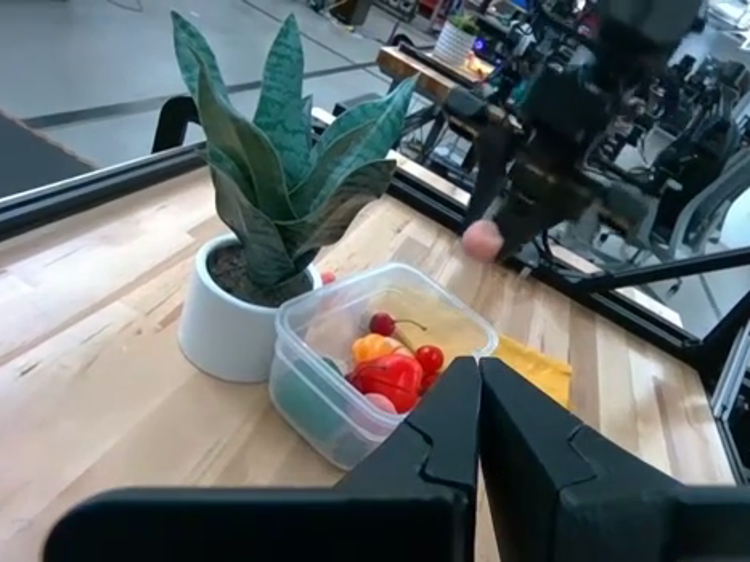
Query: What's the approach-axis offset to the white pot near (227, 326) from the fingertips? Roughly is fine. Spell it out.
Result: twenty-four centimetres
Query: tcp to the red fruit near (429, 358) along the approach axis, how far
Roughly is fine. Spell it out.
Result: thirty-two centimetres
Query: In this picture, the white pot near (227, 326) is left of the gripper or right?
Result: left
